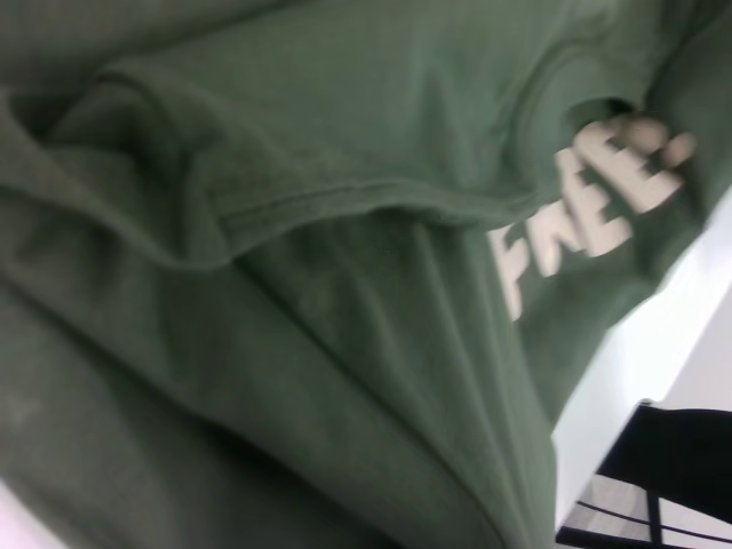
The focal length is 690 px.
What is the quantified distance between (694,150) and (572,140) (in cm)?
6.9

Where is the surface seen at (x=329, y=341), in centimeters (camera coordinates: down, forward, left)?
(1.7, 18.6, 0.8)

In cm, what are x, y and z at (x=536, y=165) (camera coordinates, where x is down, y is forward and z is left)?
(-4.6, 28.3, -7.2)

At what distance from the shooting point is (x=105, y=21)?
0.142 m

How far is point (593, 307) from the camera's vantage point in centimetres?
31.6

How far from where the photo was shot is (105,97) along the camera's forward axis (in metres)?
0.124

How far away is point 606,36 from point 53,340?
0.307 m

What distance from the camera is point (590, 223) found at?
333 millimetres

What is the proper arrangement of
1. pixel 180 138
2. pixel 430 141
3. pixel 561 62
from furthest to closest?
1. pixel 561 62
2. pixel 430 141
3. pixel 180 138

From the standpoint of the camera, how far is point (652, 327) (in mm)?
463

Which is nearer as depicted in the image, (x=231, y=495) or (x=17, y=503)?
(x=17, y=503)

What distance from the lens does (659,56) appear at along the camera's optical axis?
0.383 m

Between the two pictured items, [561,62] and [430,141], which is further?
[561,62]

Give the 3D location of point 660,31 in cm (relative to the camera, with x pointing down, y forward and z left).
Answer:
(-13.5, 38.5, -16.5)

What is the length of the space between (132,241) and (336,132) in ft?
0.303

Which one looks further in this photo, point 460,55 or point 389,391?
point 460,55

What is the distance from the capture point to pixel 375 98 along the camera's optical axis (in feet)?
0.684

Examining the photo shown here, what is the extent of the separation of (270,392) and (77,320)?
0.166 ft

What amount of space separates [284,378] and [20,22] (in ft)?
0.309

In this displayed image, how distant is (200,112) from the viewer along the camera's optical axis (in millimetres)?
125

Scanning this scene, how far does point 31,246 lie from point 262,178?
0.146 feet

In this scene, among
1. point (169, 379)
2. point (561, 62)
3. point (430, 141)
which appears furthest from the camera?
point (561, 62)

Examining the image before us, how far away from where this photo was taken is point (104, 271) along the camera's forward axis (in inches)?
5.55
